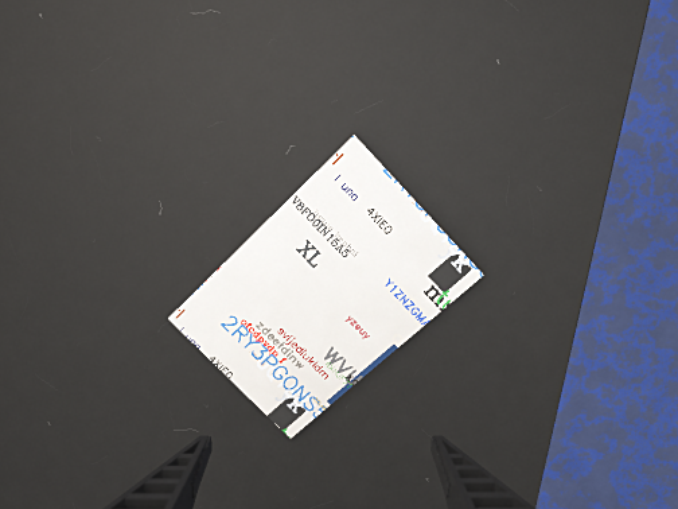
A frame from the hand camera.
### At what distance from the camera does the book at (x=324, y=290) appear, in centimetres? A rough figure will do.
40

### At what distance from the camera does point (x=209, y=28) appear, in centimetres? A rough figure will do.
38

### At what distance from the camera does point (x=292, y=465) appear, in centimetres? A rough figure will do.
45

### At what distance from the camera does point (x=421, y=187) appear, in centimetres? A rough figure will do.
39

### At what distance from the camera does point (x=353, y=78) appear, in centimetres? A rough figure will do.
37

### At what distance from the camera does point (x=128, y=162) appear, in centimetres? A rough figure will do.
40

